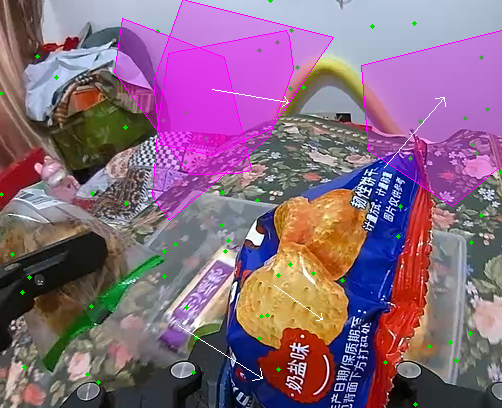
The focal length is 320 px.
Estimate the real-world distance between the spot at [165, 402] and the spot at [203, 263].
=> 26.8 cm
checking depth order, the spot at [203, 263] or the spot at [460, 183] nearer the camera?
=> The spot at [203, 263]
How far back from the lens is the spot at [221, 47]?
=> 136.6 cm
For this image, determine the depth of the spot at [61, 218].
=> 13.8 cm
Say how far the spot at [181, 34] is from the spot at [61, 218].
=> 153.0 cm
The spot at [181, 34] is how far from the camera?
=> 139.0 cm
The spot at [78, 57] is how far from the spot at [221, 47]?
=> 77.6 cm
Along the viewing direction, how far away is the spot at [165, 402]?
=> 6.3 cm
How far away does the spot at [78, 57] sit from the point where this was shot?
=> 137.7 cm
